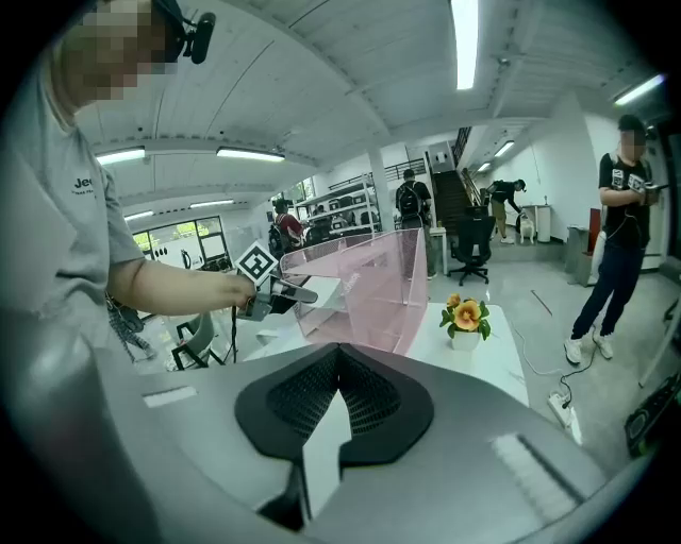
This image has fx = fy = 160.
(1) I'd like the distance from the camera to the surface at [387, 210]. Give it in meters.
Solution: 3.21 m
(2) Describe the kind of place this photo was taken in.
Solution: An indoor workshop or lab-like office
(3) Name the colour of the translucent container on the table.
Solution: Pink
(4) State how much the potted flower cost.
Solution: I can't tell the potted flower's price from the photo.
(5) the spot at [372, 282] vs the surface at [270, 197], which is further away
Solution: the surface at [270, 197]
